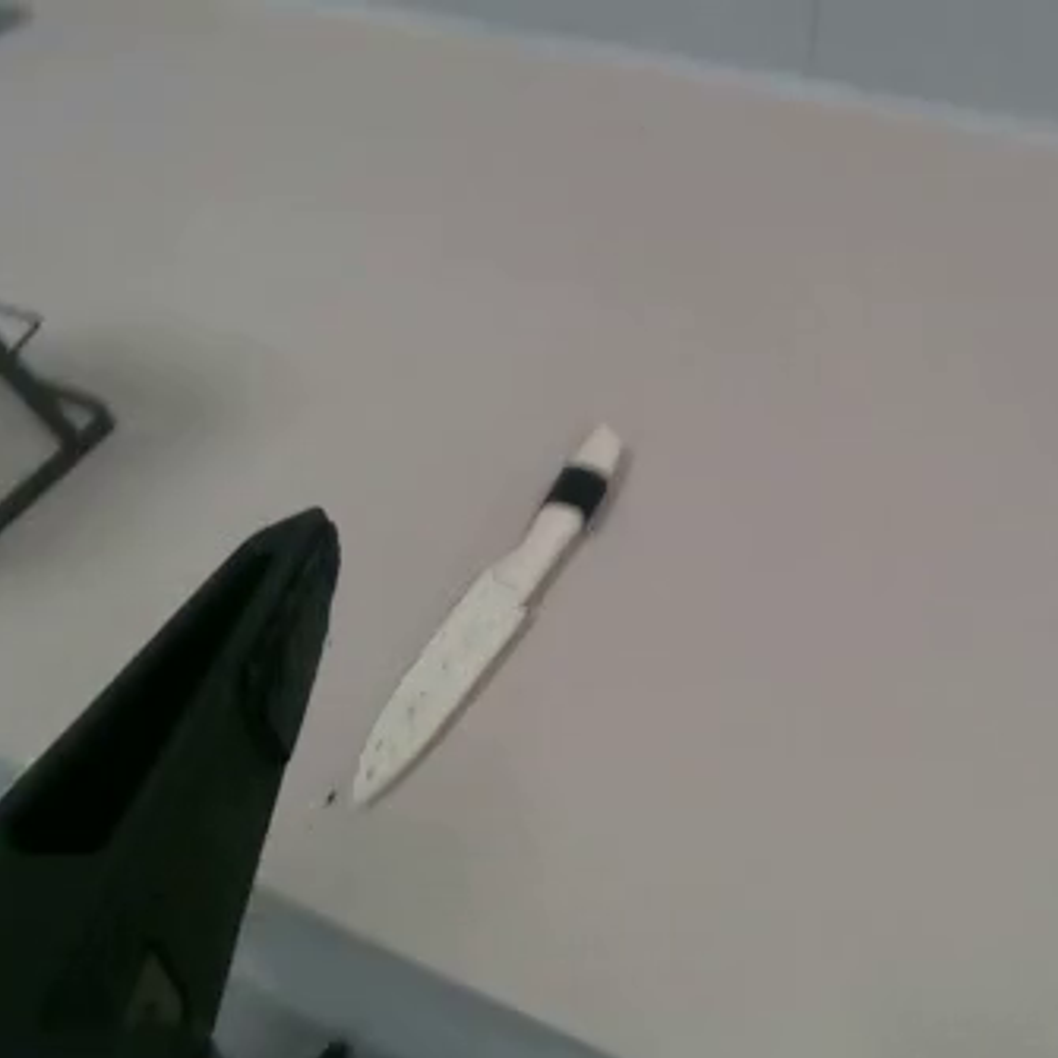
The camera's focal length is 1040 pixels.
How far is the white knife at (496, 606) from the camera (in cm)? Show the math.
True size ~ 18.9 cm
Edges: (353, 798), (620, 442)
Apparent size = sqrt((620 - 353)**2 + (798 - 442)**2) = 445 px
Depth = focal length * true size / apparent size = 1040 * 18.9 / 445 = 44.2 cm
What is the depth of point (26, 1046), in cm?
6.0
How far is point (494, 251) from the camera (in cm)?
54.5
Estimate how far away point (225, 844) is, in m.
0.091
